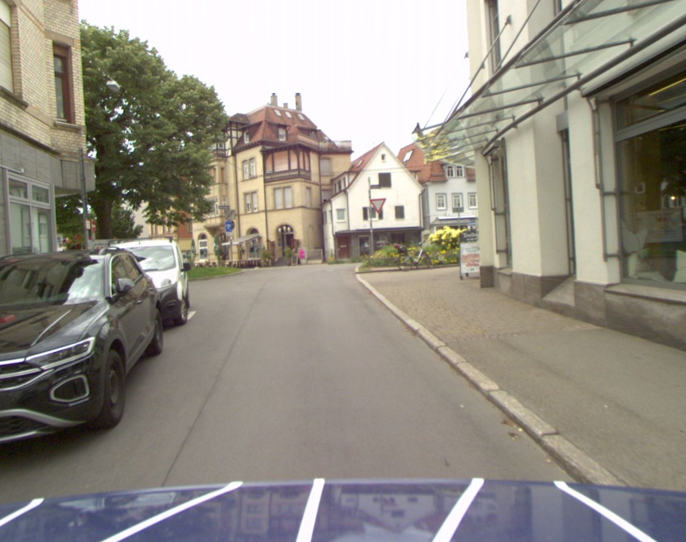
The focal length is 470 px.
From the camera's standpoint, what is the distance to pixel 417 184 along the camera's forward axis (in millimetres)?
41431

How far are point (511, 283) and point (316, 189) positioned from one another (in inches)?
1402

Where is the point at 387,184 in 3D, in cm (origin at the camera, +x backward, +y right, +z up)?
(-4082, 374, 759)

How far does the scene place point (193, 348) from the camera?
7346 millimetres

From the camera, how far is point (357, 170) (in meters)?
42.7

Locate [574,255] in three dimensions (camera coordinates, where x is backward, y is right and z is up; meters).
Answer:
(-6.90, 3.30, 0.23)

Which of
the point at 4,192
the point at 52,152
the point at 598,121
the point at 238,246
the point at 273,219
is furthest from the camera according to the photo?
the point at 238,246

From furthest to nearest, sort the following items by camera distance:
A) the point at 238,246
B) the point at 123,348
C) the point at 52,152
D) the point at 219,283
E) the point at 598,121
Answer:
the point at 238,246 → the point at 219,283 → the point at 52,152 → the point at 598,121 → the point at 123,348

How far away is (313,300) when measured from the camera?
12.3m

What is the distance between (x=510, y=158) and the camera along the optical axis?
28.8 feet

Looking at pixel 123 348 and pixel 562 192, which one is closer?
pixel 123 348

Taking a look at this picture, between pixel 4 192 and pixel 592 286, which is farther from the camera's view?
pixel 4 192

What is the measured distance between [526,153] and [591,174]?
6.09ft

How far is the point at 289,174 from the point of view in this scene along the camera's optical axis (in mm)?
42335

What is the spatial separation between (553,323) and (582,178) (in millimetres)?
2309

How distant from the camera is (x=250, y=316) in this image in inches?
396

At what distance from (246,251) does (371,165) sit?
15.4m

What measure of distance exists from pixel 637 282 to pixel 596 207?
1.06 meters

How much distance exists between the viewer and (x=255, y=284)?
17.9 m

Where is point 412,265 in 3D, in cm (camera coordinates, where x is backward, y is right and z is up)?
(-1932, 280, 23)

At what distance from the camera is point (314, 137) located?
144ft

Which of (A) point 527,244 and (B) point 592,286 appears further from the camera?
(A) point 527,244

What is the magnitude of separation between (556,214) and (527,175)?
2.70 feet
